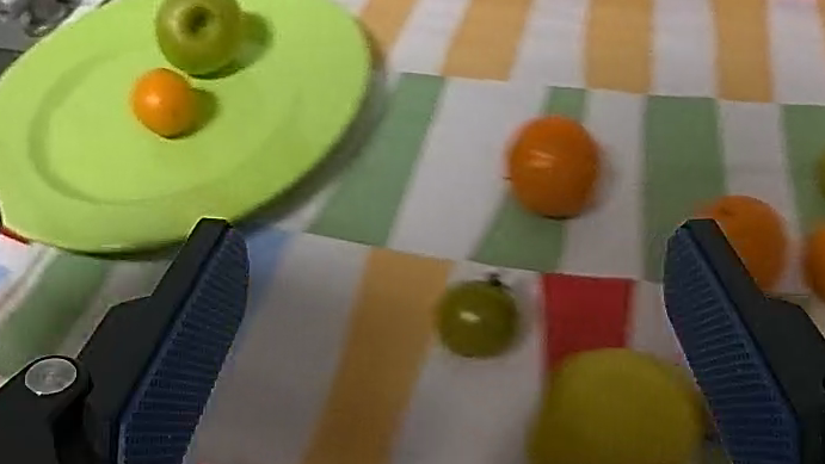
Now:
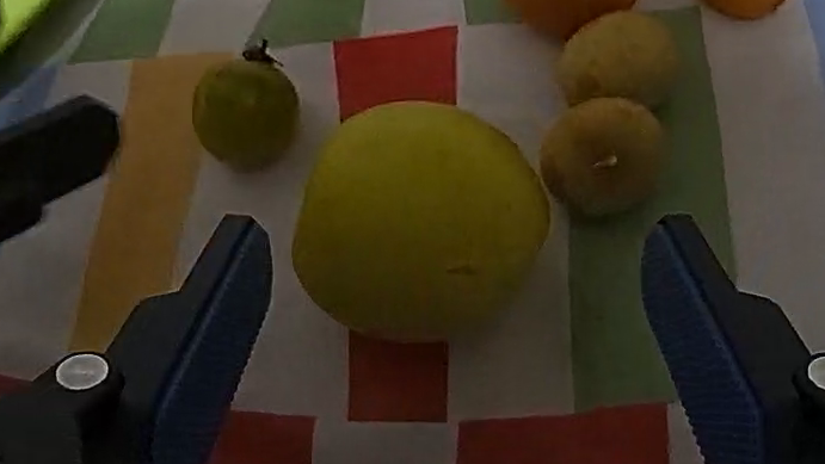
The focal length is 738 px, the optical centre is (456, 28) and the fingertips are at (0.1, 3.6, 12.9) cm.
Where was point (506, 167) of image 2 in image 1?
[680, 398]
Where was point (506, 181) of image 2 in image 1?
[678, 408]
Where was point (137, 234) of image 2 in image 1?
[366, 389]
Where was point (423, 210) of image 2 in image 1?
[635, 424]
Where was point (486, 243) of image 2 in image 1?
[663, 448]
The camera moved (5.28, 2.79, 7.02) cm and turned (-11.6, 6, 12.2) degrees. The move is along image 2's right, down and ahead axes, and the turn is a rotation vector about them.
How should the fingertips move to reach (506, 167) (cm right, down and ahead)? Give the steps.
In image 1: (680, 398)
Lens distortion: too large to triangulate
Depth ≈ 13.5 cm
Right of the camera = (x − centre x) × depth / focal length = (506 − 456) × 13.5 / 738 = 0.9 cm
Down from the camera = (y − centre y) × depth / focal length = (167 − 28) × 13.5 / 738 = 2.5 cm
From the fingertips = (right, down, depth) − fingertips = (0.9, 2.5, 13.5) − (0.1, 3.6, 12.9) = (0.8, -1.1, 0.6) cm
Between the fingers? maybe
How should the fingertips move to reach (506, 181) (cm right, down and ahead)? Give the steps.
In image 1: (678, 408)
Lens distortion: too large to triangulate
Depth ≈ 13.3 cm
Right of the camera = (x − centre x) × depth / focal length = (506 − 456) × 13.3 / 738 = 0.9 cm
Down from the camera = (y − centre y) × depth / focal length = (181 − 28) × 13.3 / 738 = 2.8 cm
From the fingertips = (right, down, depth) − fingertips = (0.9, 2.8, 13.3) − (0.1, 3.6, 12.9) = (0.8, -0.8, 0.4) cm
Between the fingers? maybe
